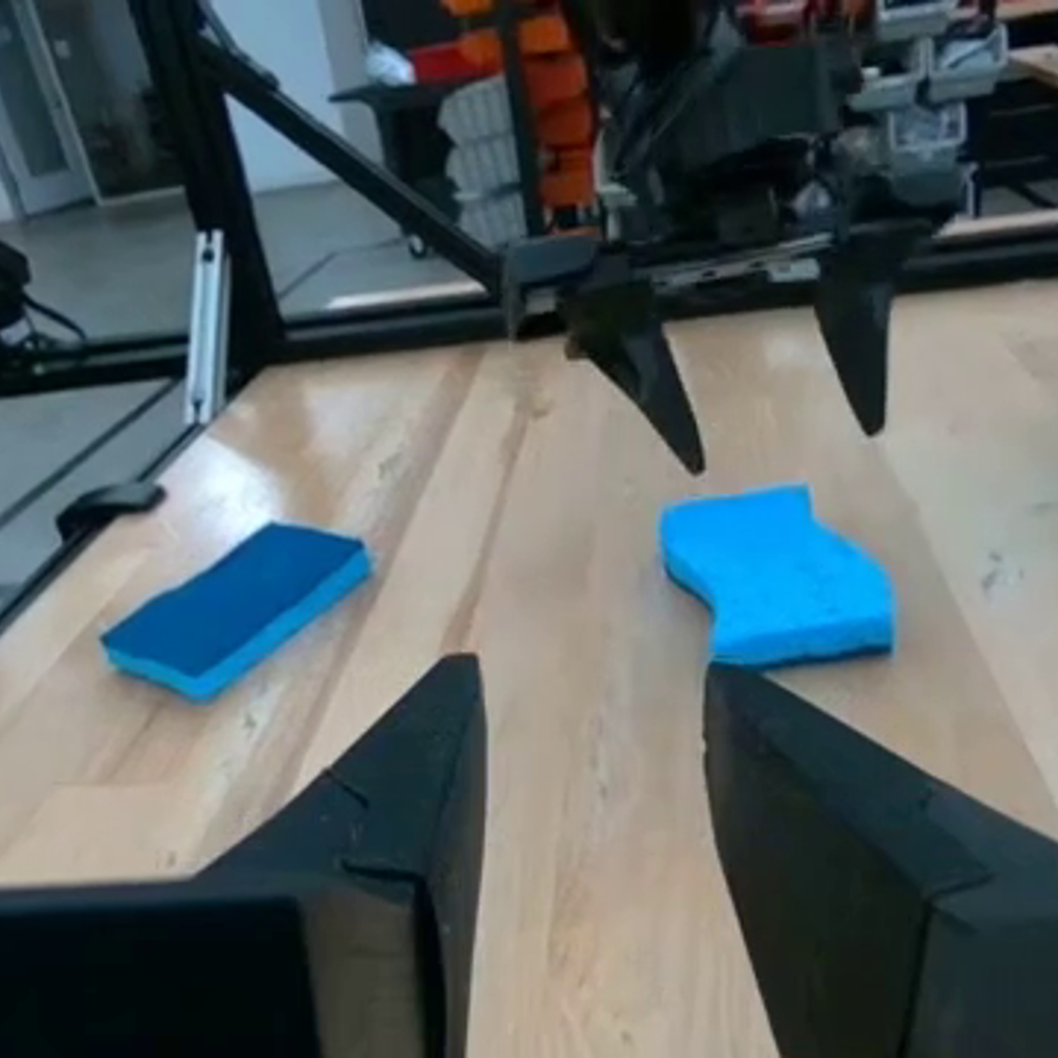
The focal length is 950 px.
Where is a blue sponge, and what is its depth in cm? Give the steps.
Pixel: (792, 589)
Edges: (689, 590), (875, 563)
Size in the image = √((875 - 689)² + (590 - 563)²) = 188 px
True size ≈ 6.9 cm
Depth = focal length · true size / size in the image = 950 · 6.9 / 188 = 34.9 cm
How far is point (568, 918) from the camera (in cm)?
26.2
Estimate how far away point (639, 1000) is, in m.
0.237
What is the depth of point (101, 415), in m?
3.196
